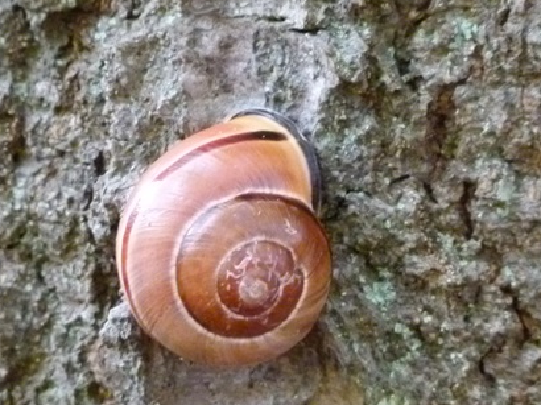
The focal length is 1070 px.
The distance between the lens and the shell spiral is 0.09 m.
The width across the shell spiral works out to 0.02 m.
